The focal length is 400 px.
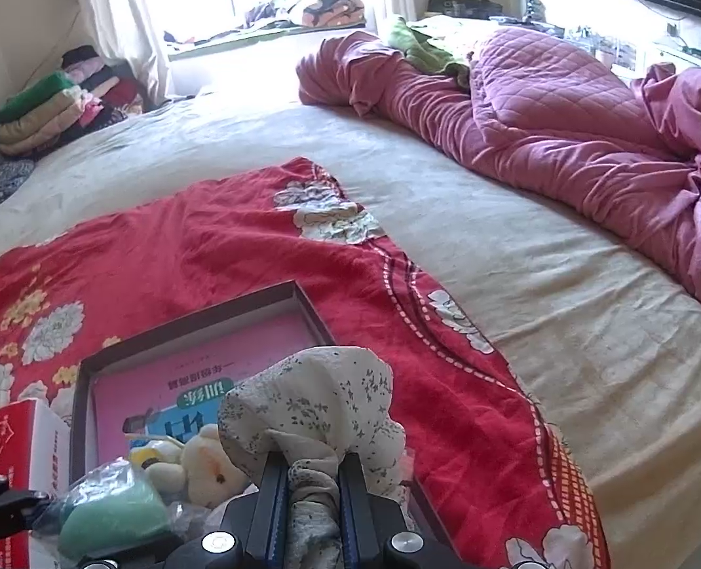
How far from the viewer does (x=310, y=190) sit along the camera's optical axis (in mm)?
602

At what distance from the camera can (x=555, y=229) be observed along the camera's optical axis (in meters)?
0.484

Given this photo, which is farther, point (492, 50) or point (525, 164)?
point (492, 50)

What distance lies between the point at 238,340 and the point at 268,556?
0.993ft

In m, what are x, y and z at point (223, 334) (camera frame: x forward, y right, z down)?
(0.361, -0.117, 0.044)

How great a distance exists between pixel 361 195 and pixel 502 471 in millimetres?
448

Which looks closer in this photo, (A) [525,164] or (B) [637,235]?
(B) [637,235]

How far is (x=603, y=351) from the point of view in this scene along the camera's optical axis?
320 mm

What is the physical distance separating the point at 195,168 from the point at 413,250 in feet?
1.782

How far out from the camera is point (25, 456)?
181 mm

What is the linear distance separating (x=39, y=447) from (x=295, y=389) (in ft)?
0.720

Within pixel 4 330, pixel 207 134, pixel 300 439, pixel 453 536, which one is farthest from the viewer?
pixel 207 134

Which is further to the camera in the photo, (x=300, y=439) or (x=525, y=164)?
(x=525, y=164)

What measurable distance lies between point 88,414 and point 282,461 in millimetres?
280

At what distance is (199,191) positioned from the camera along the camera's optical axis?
619 mm

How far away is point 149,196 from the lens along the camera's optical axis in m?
0.696

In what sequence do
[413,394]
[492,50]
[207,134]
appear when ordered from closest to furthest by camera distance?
[413,394]
[492,50]
[207,134]

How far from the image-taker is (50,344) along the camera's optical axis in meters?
0.390

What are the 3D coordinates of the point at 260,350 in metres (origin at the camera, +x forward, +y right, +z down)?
(0.345, -0.079, 0.057)

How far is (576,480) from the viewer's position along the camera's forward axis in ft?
0.717

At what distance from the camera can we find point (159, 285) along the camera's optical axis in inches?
17.63

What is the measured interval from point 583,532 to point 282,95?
1425mm

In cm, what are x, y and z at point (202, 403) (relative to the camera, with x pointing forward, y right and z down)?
(30.3, -12.0, 9.4)
